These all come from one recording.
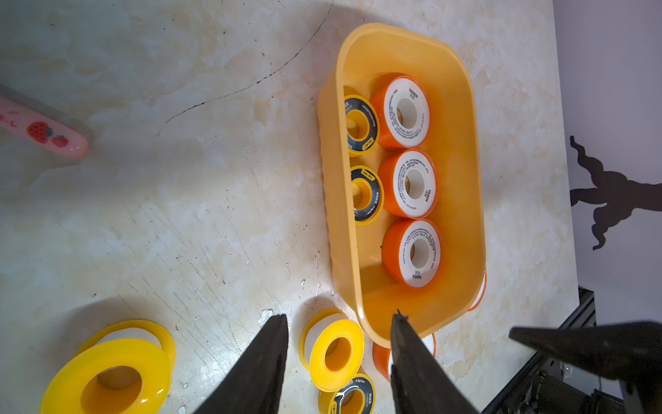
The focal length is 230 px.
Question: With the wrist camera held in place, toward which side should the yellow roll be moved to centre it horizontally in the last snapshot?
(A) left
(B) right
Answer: B

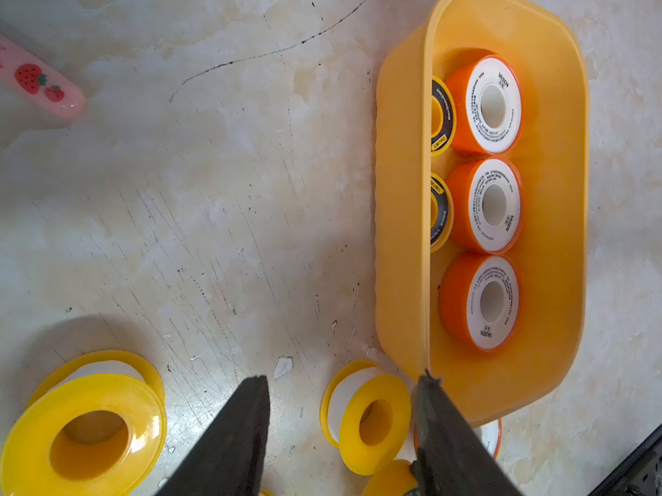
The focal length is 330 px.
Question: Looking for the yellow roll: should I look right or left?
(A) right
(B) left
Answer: B

